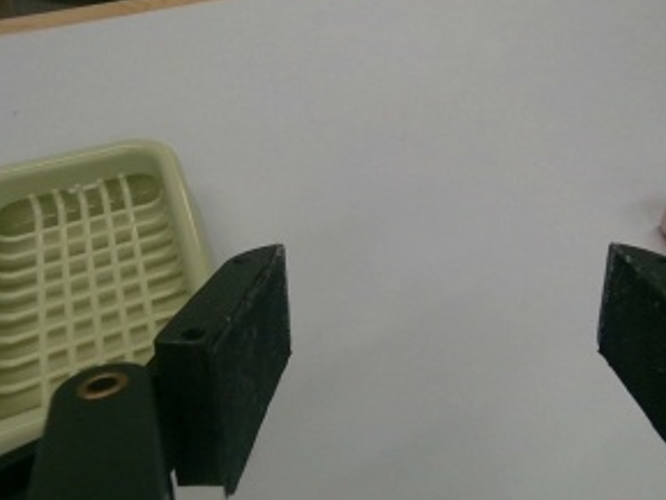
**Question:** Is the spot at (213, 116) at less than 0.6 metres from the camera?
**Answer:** yes

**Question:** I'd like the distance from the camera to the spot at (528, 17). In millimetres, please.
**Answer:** 365 millimetres

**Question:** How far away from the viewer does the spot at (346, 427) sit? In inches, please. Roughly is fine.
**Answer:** 7 inches

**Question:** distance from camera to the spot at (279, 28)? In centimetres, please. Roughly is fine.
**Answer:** 35 centimetres

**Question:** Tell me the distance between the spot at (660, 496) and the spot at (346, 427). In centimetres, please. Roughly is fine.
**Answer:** 11 centimetres

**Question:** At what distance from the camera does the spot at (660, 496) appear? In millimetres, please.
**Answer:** 158 millimetres

